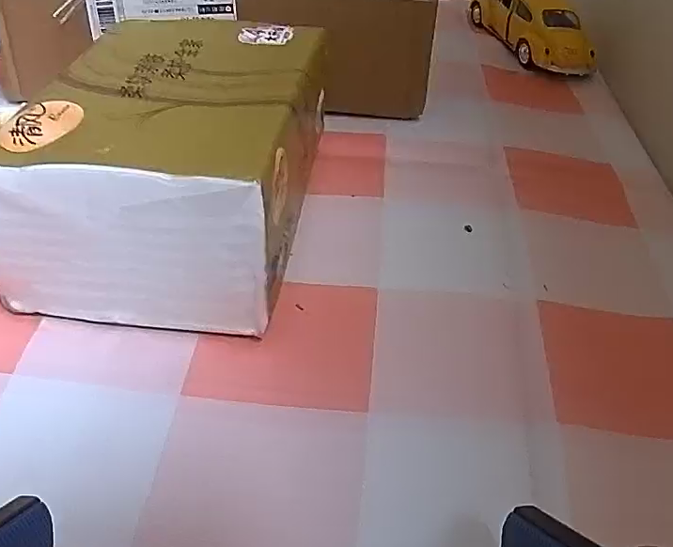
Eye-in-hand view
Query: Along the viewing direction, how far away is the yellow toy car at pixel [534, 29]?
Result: 41.2 cm
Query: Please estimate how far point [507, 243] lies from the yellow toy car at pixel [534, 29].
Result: 21.2 cm
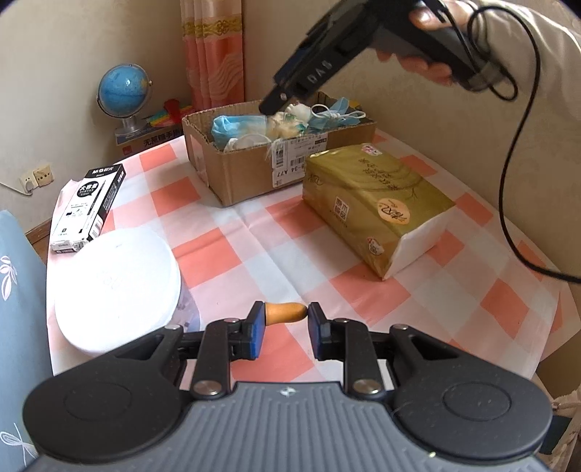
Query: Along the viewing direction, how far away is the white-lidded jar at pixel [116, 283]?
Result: 14.7 cm
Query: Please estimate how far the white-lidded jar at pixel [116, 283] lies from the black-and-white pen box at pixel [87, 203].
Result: 21.0 cm
